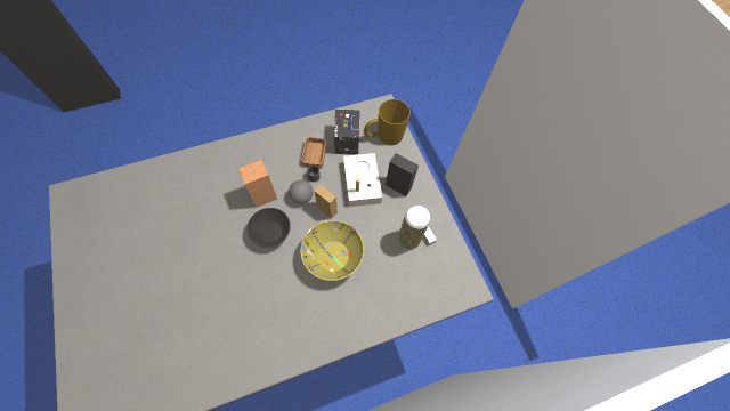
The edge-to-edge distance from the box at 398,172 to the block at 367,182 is 0.017 meters.
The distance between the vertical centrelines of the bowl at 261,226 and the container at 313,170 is 0.174 meters.
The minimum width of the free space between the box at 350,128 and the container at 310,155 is 0.023 meters.
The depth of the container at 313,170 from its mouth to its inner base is 0.028 meters.
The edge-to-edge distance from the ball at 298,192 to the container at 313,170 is 0.019 meters.
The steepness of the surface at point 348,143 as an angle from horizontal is 89 degrees.
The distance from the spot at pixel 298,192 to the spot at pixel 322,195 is 0.071 meters.
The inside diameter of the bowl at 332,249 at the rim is 0.130 meters.
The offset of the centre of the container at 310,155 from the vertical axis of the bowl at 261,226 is 0.229 meters.
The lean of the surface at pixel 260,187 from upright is 0 degrees.
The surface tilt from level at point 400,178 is 90 degrees.
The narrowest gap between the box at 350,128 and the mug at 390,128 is 0.012 meters.
